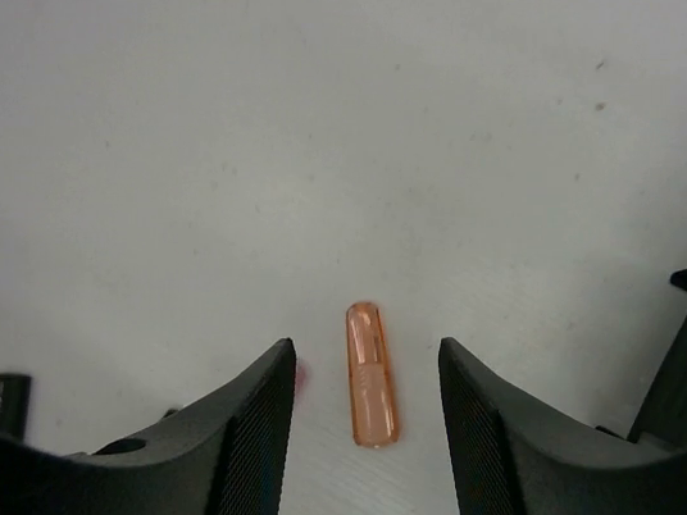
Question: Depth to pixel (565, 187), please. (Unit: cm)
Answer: around 29.1 cm

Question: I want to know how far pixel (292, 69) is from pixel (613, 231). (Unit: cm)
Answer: around 22.0 cm

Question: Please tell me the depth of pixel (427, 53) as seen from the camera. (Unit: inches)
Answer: around 12.4 in

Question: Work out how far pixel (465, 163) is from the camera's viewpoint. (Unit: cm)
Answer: around 30.3 cm

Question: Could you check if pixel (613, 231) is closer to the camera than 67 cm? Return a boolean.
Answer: true

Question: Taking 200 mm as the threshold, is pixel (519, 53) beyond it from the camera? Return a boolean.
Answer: true

